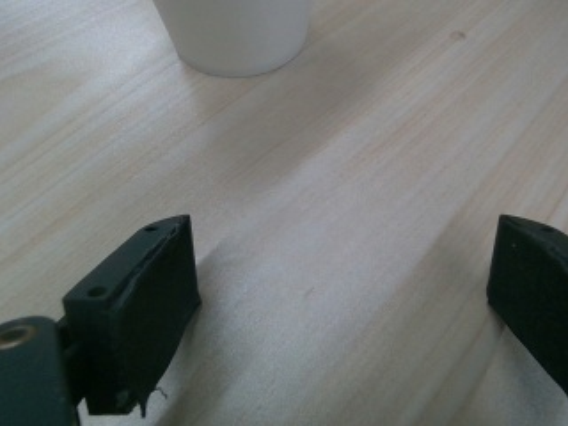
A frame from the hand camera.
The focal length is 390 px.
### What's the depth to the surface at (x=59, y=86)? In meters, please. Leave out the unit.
0.148

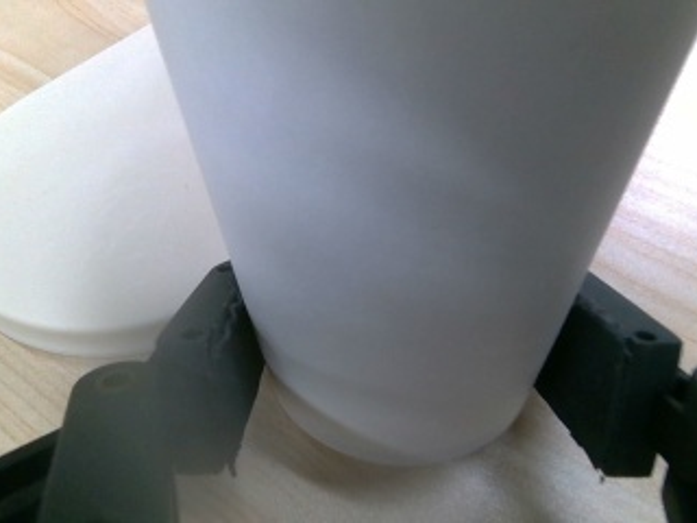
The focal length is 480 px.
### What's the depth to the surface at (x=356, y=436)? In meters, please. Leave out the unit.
0.081

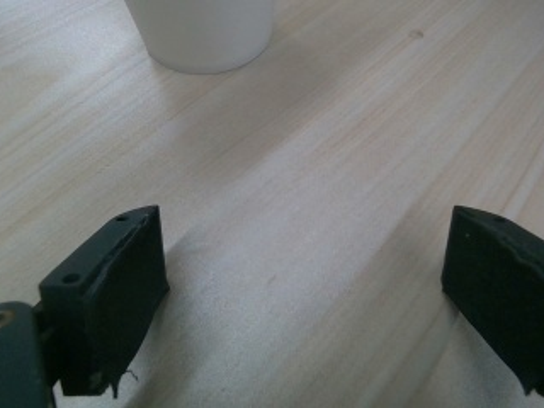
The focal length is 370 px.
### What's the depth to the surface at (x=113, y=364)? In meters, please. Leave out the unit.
0.065

